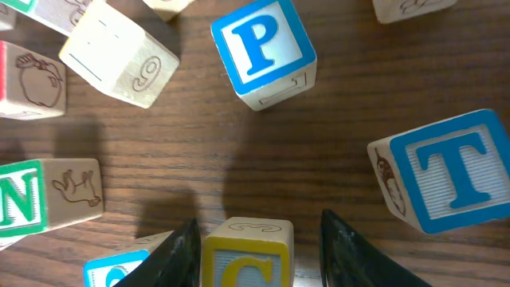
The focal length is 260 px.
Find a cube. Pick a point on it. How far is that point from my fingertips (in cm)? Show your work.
Where the fingertips would meet: at (251, 237), depth ≈ 9.5 cm
Cube: at (268, 55), depth ≈ 8.9 cm
Ahead = object depth - fingertip depth = 8.9 - 9.5 = -0.6 cm
Right of the fingertips ≈ 0.6 cm
Down from the fingertips ≈ -6.5 cm
Distance = √(ahead² + right² + down²) = √((-0.6)² + 0.6² + (-6.5)²) = 6.6 cm
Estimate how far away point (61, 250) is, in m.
0.135
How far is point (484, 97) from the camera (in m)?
0.101
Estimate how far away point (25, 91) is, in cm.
12.0
